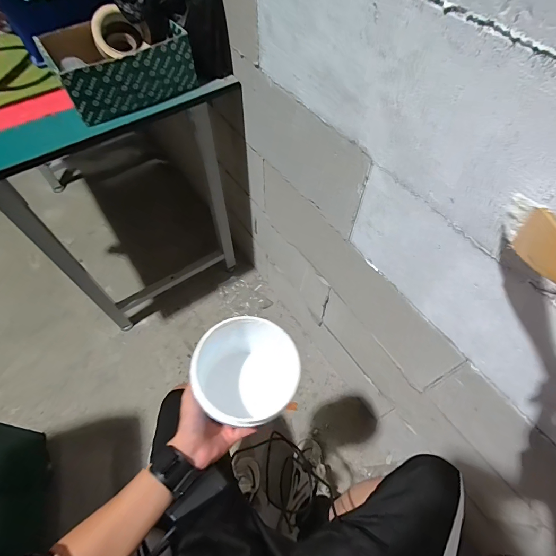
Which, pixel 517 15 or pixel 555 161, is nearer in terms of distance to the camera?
pixel 517 15

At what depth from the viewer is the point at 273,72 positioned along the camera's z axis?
609 mm

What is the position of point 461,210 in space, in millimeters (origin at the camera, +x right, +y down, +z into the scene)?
(230, -84, 428)

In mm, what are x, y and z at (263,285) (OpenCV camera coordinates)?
(-52, 28, 1228)

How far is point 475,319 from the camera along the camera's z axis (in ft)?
1.637

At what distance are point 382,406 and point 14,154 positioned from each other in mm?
1104

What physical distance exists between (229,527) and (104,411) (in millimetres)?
699

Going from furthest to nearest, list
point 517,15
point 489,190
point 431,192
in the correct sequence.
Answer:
point 431,192
point 489,190
point 517,15

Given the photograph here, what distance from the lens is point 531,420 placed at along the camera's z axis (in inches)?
20.00

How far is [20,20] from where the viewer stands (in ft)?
2.083

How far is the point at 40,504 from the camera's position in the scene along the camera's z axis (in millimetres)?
814

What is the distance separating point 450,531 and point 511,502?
26.3 centimetres

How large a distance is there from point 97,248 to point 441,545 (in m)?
1.296

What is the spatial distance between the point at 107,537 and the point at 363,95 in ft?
1.994

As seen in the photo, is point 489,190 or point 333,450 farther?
point 333,450

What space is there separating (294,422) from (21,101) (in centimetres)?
102.1

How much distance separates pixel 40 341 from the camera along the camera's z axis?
1.102m

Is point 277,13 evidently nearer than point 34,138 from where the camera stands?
Yes

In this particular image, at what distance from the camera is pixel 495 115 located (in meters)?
0.340

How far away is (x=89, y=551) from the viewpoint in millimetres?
347

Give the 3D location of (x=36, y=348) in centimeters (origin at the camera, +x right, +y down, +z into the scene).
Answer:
(-77.5, 22.7, 109.5)

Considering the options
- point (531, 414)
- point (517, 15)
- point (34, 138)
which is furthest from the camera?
point (34, 138)

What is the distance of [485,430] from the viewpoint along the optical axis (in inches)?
24.35
